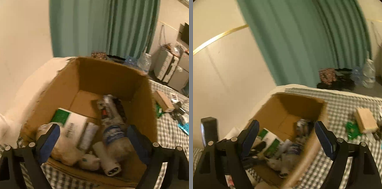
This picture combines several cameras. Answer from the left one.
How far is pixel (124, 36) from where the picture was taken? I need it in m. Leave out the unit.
1.517
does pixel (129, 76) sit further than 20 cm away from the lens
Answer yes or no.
Yes.
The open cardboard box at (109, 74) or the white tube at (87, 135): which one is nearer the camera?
white tube
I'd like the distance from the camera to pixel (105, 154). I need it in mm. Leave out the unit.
160
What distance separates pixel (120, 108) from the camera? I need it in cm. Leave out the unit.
27.6
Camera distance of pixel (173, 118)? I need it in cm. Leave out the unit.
28.9
